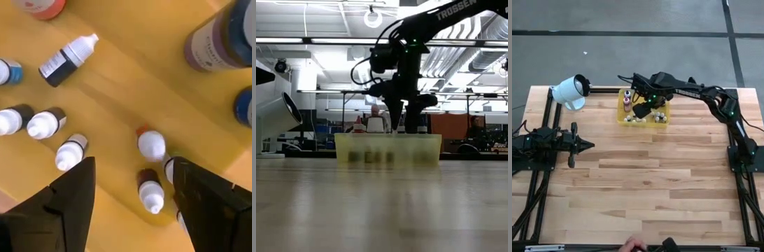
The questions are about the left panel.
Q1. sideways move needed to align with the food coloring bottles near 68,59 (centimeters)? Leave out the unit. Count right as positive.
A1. -4.3

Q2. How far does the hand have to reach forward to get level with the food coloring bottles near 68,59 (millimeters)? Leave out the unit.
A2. 72

